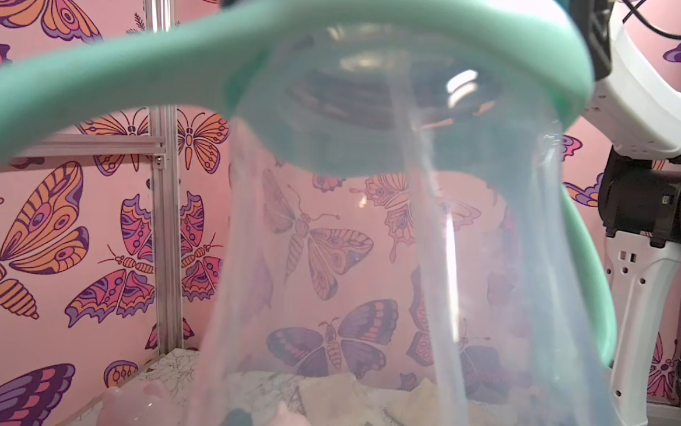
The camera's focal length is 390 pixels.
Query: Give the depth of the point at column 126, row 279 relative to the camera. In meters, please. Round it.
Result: 0.83 metres
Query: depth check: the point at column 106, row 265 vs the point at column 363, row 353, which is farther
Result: the point at column 106, row 265
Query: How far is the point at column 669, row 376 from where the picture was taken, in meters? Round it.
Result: 0.60 metres
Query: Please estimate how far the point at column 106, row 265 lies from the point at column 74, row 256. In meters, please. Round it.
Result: 0.06 metres
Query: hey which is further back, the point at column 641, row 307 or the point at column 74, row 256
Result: the point at column 74, row 256
